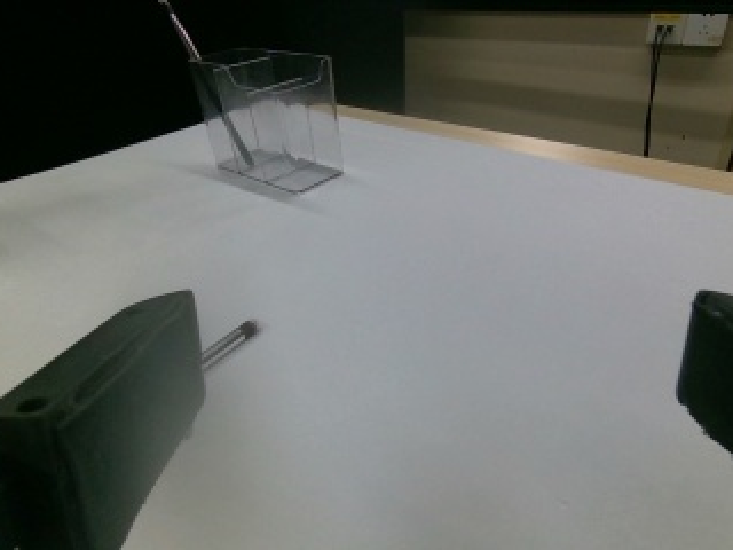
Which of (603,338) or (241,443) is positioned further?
(603,338)

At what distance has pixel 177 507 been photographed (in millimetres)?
191

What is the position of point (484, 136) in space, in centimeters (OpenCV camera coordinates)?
(13.8, -16.2, 57.4)

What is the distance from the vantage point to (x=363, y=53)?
4.289 feet

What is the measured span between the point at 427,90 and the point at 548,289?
1618mm

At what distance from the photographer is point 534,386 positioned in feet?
0.725

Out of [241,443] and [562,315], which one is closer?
[241,443]

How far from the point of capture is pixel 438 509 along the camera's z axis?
0.178 m

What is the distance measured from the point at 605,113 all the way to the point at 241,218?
134.6 centimetres

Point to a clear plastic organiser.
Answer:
[266, 118]

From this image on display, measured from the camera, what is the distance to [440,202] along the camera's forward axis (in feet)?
1.269

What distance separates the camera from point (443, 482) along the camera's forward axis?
7.36 inches

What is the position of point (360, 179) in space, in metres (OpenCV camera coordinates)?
(-0.004, -0.083, 0.439)

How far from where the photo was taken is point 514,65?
150.9cm

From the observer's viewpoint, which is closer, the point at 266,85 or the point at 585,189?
the point at 585,189

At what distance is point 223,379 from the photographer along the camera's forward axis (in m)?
0.247

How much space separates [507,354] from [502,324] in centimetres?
2.3

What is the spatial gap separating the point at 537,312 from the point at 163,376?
22.3 cm

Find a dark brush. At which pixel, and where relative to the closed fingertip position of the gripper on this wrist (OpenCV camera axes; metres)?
[237, 138], offset (-0.129, -0.126, 0.333)
